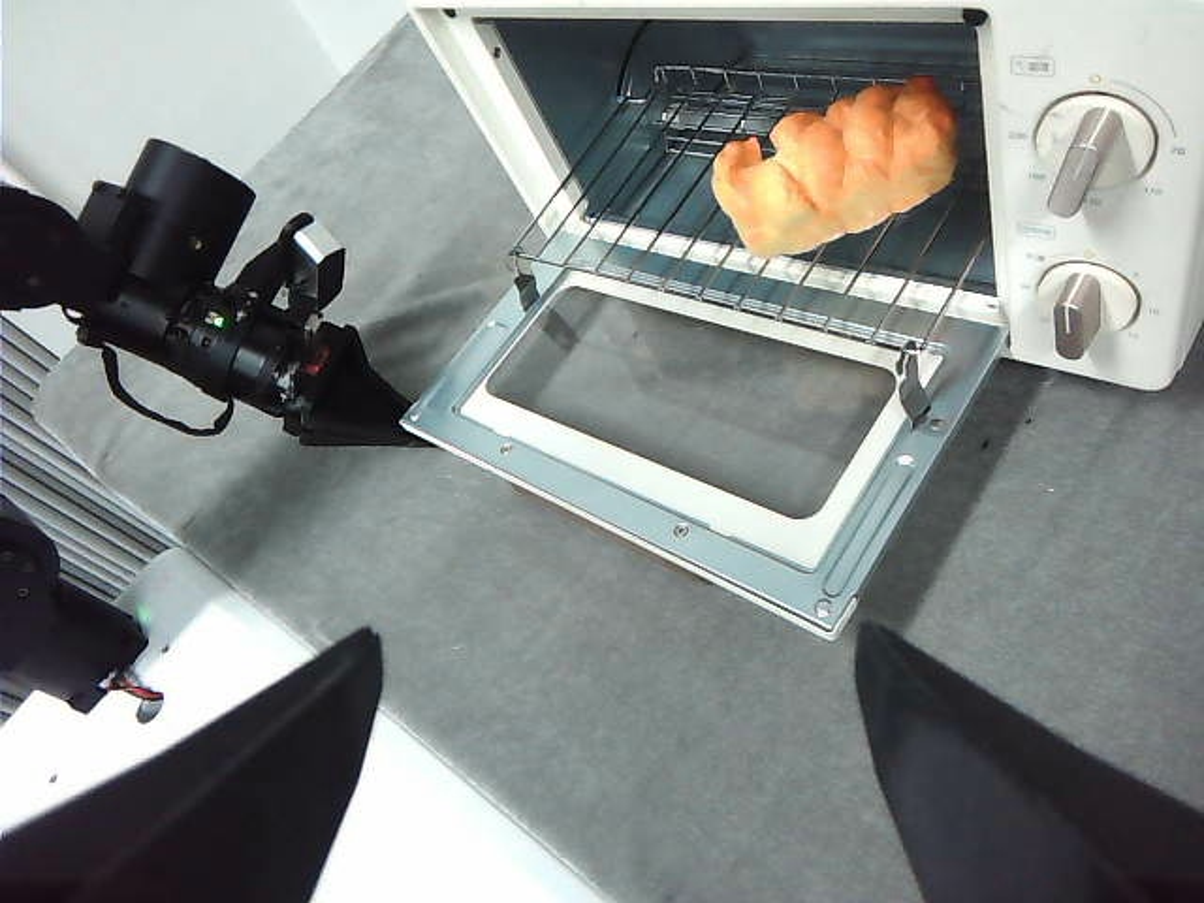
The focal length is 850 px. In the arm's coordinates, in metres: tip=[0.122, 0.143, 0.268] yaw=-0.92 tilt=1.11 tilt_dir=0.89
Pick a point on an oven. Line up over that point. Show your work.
Oven: at (1129, 262)
Going straight down, the gripper lands: below the image
Gap right in the image ≈ 0.132 m
Gap up in the image ≈ 0.192 m
Image right, in the arm's axes = (cos(yaw), sin(yaw)) = (cos(-0.92), sin(-0.92)) = (0.606, -0.796)
Image up, in the arm's axes = (-sin(yaw), cos(yaw)) = (0.796, 0.606)
Move = gap right × image right + gap up × image up = 0.132 × (0.606, -0.796) + 0.192 × (0.796, 0.606) = (0.233, 0.011) m
New position = tip + move = (0.122, 0.143) + (0.233, 0.011) = (0.355, 0.154) m
Distance to move = √(0.233² + 0.011²) = 0.233 m
Already lined up (within 0.02 m)? 0.233 ≥ 0.02, so no
